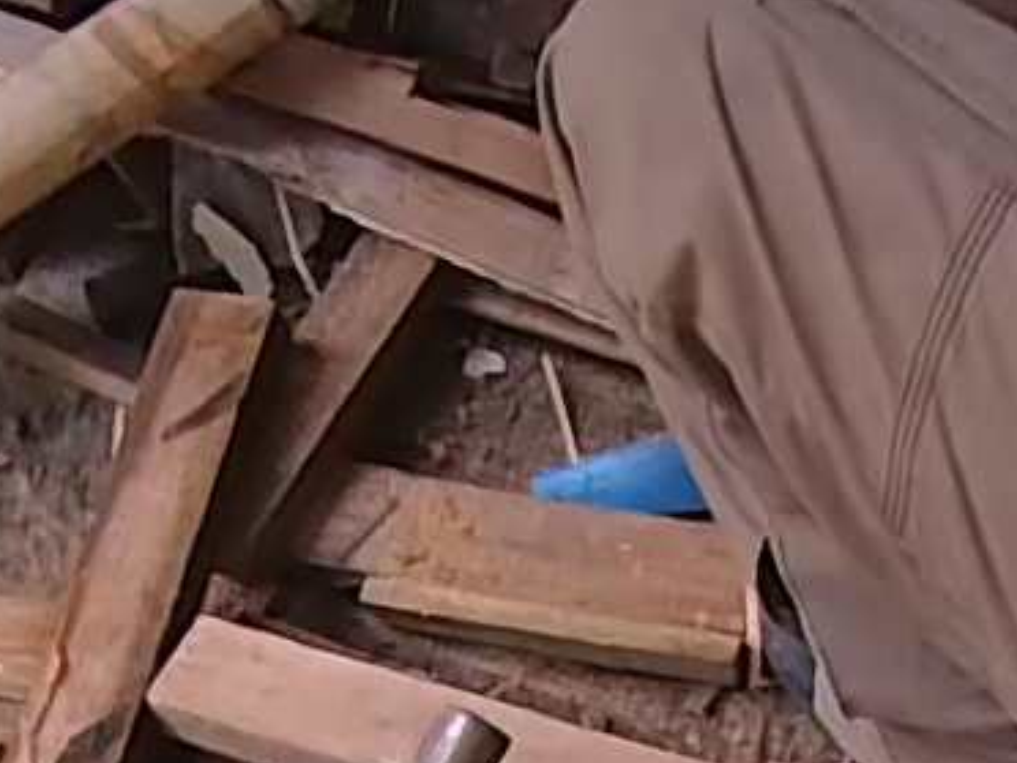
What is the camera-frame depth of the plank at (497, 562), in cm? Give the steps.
Opposite edges: (299, 534), (753, 617)
True size across the line of sight ≈ 25.7 cm
Size in pixels = √((753 − 299)² + (617 − 534)²) = 462 px
Focal length ≈ 1530 px
Distance from the camera = focal length × true size ÷ size in pixels = 1530 × 25.7 ÷ 462 = 85.1 cm
